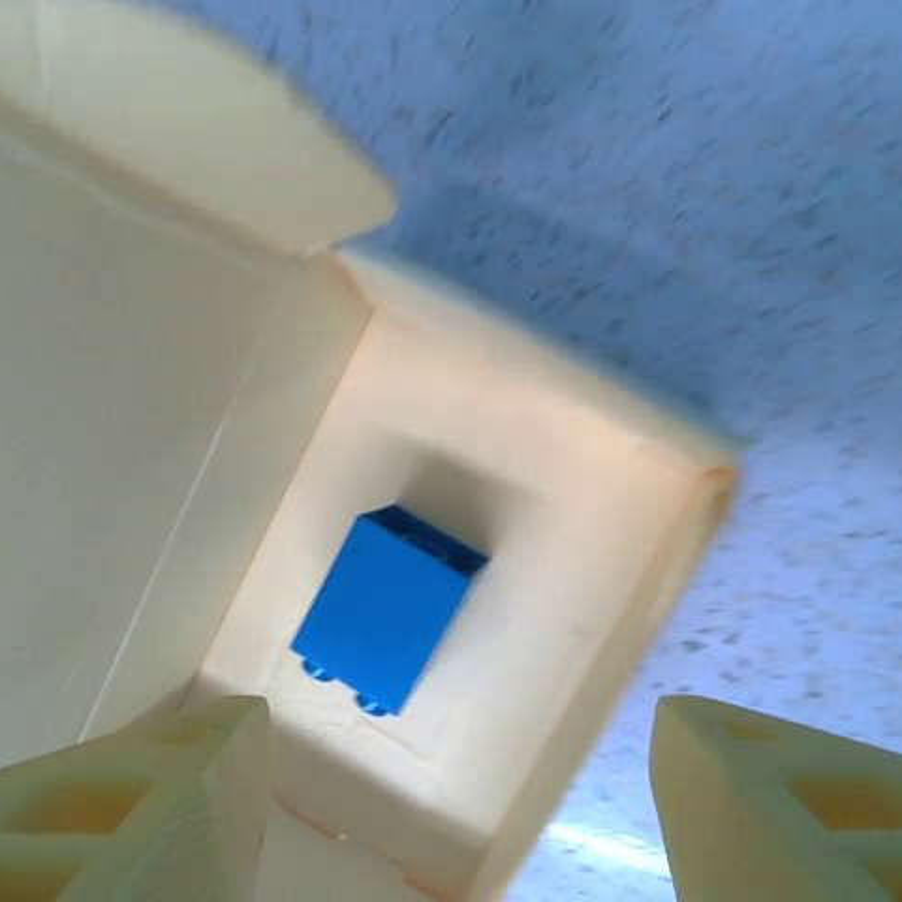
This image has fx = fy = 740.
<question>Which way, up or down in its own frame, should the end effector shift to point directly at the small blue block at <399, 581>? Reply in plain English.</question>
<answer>In gripper coordinates, the vertical direction toward the small blue block at <399, 581> is down.</answer>
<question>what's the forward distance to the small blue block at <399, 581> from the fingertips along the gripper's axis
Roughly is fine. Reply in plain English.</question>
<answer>In the pointing direction, the distance still to close between the jaws and the small blue block at <399, 581> is 0.08 meters.</answer>
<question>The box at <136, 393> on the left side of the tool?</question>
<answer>Yes.</answer>
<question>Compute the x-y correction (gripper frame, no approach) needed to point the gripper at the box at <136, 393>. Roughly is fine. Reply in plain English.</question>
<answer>The sideways and vertical offset from the gripper's axis to the box at <136, 393> is 0.06 meters left and 0.02 meters up.</answer>
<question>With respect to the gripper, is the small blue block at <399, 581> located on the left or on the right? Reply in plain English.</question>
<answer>Measured against the claw, the small blue block at <399, 581> lies left.</answer>
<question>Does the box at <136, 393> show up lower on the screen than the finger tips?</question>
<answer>No.</answer>
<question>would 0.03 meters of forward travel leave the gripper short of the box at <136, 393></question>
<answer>Yes.</answer>
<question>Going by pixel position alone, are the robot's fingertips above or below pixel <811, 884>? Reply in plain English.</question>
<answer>In the image, the robot's fingertips are above pixel <811, 884>.</answer>
